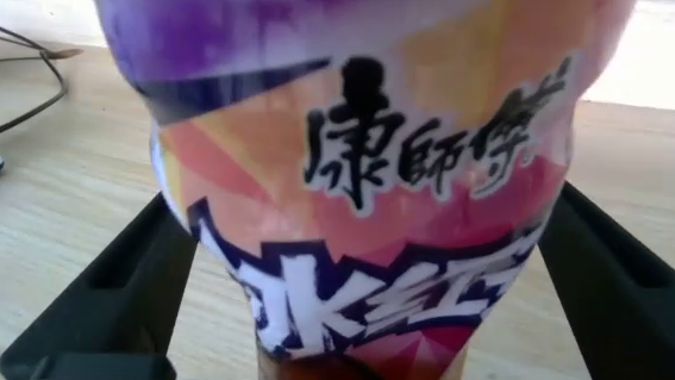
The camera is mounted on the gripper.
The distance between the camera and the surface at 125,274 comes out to 8 centimetres.
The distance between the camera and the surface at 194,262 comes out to 22 centimetres.
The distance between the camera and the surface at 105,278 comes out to 8 centimetres.
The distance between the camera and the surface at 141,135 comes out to 35 centimetres.
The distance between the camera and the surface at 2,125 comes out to 35 centimetres.
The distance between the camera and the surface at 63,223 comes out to 25 centimetres.
